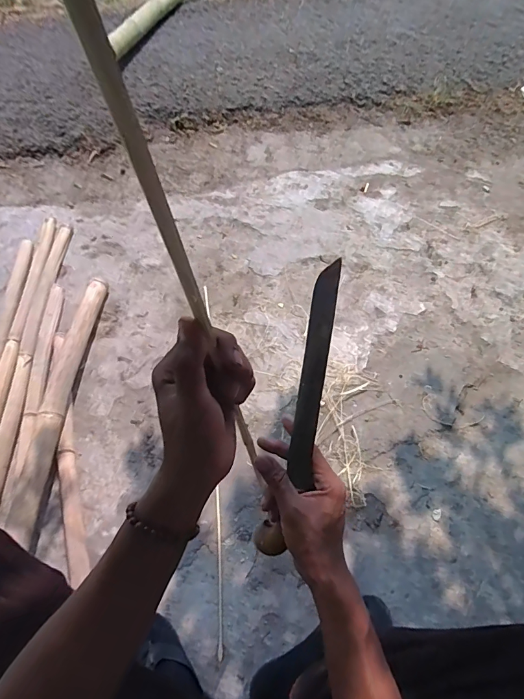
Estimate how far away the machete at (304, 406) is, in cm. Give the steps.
Edges: (340, 260), (269, 556)
True size ≈ 32.4 cm
Size in the image = sqrt((340 - 269)^2 + (556 - 260)^2) = 304 px
Focal length ≈ 410 px
Depth = focal length * true size / size in the image = 410 * 32.4 / 304 = 43.7 cm
